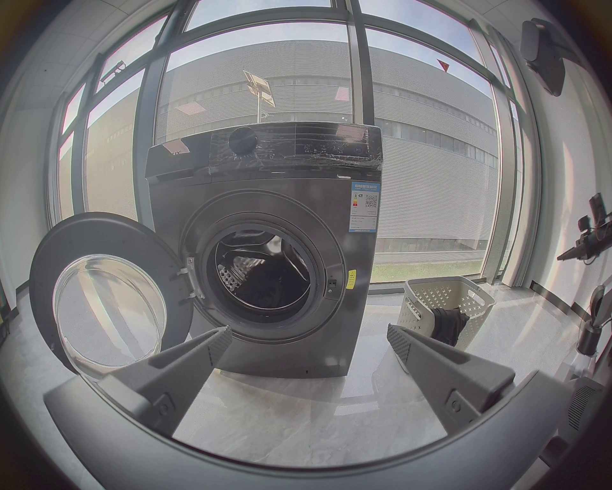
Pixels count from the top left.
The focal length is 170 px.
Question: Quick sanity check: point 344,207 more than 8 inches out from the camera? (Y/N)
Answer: Y

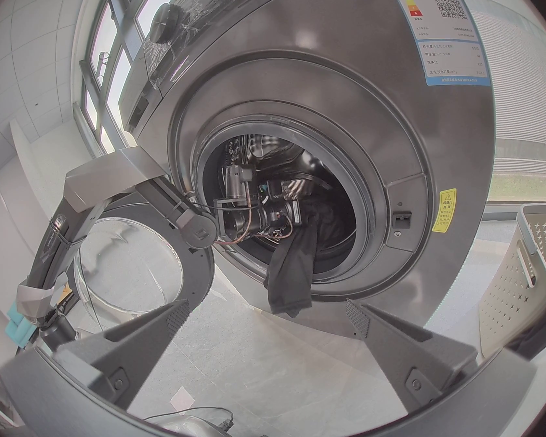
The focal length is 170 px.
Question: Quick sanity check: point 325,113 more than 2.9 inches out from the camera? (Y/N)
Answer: Y

